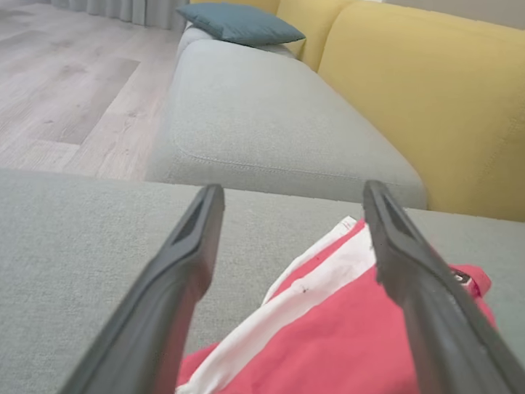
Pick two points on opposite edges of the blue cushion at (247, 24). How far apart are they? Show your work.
Physical size ~ 65.2 cm
Opposite edges: (177, 11), (304, 36)
Size in the image = sqrt((304 - 177)**2 + (36 - 11)**2) = 129 px
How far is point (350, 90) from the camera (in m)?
1.297
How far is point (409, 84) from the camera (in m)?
0.954
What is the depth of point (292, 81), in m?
1.148
